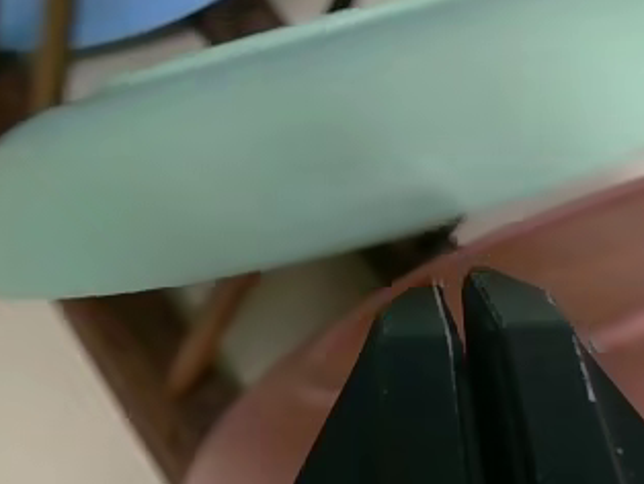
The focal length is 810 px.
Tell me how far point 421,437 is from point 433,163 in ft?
0.203

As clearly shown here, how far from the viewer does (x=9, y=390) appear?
0.230 m

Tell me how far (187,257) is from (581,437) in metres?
0.077

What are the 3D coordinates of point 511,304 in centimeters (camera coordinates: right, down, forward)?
(2.0, 0.6, 8.2)

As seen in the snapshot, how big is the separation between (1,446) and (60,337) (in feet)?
0.115

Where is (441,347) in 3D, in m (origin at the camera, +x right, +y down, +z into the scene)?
(0.011, 0.010, 0.075)

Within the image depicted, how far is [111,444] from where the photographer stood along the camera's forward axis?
23.1cm

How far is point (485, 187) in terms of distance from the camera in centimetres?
11.9

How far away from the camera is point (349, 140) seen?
121mm

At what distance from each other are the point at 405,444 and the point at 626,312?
0.064 meters

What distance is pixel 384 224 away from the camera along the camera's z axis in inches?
4.93

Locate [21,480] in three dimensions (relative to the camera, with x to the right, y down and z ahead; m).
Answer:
(-0.079, 0.063, 0.219)

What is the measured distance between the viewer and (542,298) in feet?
0.272

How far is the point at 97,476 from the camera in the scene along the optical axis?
225 mm

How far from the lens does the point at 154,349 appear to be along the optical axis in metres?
0.231

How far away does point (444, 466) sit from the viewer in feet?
0.205
